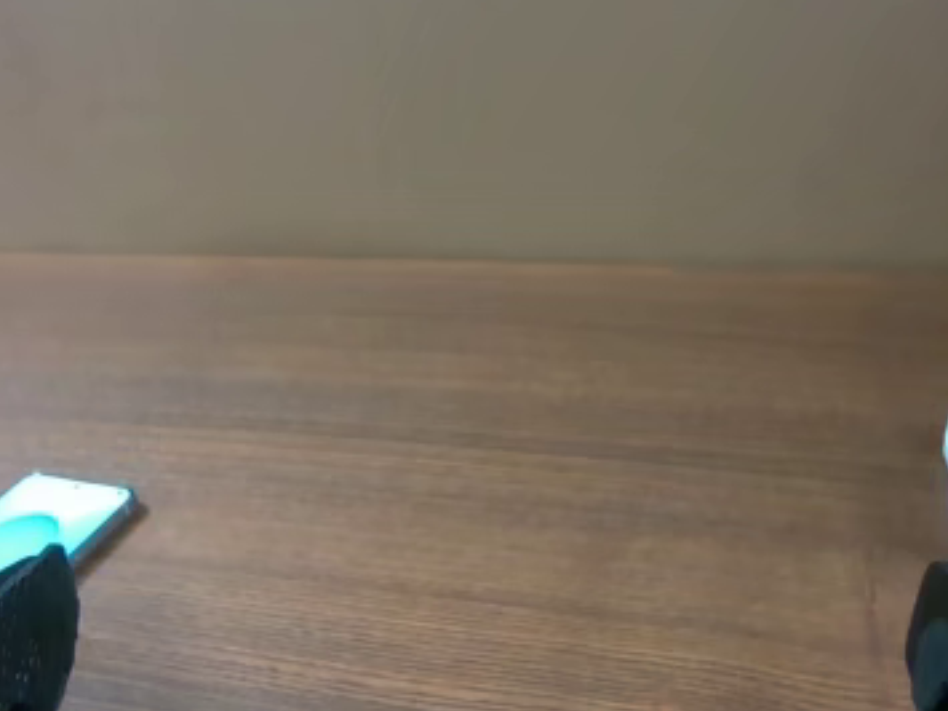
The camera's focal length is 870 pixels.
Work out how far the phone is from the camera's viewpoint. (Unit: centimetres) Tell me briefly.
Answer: 39.9 cm, roughly.
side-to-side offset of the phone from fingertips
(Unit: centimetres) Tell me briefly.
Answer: Roughly 20.7 cm left for the phone.
